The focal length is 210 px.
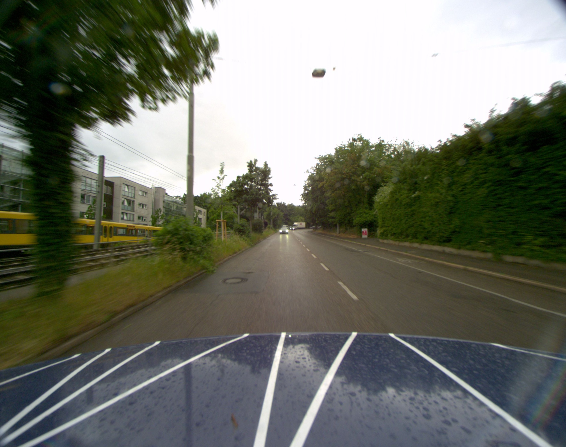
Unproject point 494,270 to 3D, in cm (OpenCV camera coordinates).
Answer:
(750, 166, 740)

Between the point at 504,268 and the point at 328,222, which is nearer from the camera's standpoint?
the point at 504,268

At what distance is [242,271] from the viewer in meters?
8.04

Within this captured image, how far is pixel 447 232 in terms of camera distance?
10.6 meters

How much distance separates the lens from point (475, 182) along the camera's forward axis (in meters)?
9.22

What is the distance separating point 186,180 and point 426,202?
12.8 m

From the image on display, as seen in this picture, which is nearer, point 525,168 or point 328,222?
point 525,168

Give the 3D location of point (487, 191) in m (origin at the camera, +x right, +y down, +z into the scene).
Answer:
(8.36, -1.29, 8.58)

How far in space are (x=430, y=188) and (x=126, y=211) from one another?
47.2m

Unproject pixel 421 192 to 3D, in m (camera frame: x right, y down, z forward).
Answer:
(8.83, -1.98, 13.48)

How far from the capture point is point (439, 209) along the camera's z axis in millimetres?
11270

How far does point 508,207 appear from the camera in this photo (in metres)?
7.83

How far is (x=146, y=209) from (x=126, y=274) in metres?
47.9

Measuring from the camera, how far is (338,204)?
33265 millimetres

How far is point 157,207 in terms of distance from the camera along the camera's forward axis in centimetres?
5042

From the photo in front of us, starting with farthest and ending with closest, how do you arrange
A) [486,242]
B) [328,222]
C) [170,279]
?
[328,222]
[486,242]
[170,279]

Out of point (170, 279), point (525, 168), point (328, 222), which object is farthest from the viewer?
point (328, 222)

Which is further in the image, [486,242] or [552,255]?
[486,242]

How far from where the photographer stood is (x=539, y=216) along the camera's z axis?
6.93 m

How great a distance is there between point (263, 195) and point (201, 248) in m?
14.3

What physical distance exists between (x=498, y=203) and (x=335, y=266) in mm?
6782

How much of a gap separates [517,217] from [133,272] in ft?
41.2

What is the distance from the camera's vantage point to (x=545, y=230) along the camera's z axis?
6721mm
